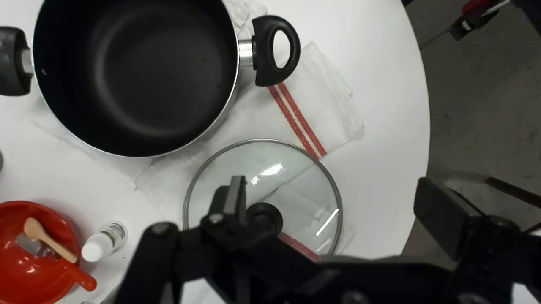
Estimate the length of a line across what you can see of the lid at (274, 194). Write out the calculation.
True span ≈ 24.1 cm
Edges: (194, 176), (342, 209)
Span in the image = √((342 - 194)² + (209 - 176)²) = 152 px
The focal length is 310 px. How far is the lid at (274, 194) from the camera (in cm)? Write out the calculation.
Depth = focal length × true span / span in the image = 310 × 24.1 / 152 = 49.2 cm
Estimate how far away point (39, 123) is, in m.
0.492
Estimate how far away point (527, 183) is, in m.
1.404
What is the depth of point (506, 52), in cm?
134.9
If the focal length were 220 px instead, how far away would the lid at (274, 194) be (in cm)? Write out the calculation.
Depth = focal length × true span / span in the image = 220 × 24.1 / 152 = 34.9 cm
